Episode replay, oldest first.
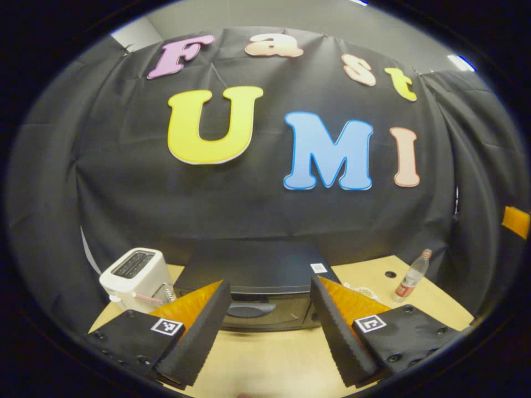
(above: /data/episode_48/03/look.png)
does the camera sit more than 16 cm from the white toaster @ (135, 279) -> yep
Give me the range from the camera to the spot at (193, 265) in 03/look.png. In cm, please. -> 38.1 cm
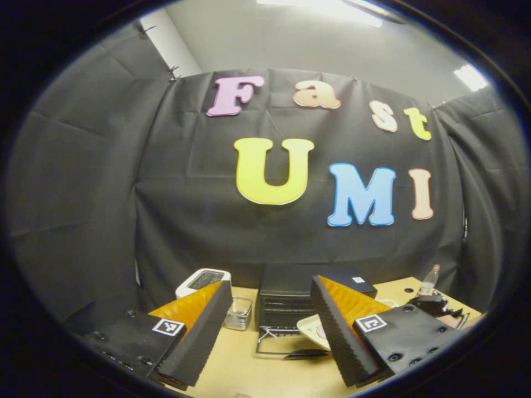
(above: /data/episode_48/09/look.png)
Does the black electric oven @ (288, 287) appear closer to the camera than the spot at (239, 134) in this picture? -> yep
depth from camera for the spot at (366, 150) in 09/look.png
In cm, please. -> 74.9 cm
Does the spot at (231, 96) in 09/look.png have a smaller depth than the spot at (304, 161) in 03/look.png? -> nope
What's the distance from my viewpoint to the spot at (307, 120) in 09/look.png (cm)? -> 77.7 cm
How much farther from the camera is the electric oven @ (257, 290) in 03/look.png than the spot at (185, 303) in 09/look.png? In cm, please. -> 21.4 cm
